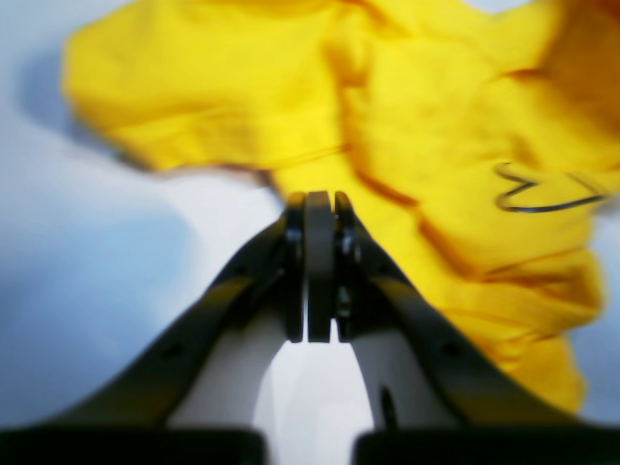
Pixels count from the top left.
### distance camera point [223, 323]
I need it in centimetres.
~6.9 centimetres

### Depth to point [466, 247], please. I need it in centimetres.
~19.4 centimetres

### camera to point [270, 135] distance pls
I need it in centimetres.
~18.6 centimetres

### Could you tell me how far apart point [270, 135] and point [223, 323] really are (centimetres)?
~13.6 centimetres

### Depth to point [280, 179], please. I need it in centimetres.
~18.8 centimetres

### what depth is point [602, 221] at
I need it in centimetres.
~23.5 centimetres

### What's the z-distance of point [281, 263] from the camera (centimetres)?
~9.2 centimetres

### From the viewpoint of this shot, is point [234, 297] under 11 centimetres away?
yes

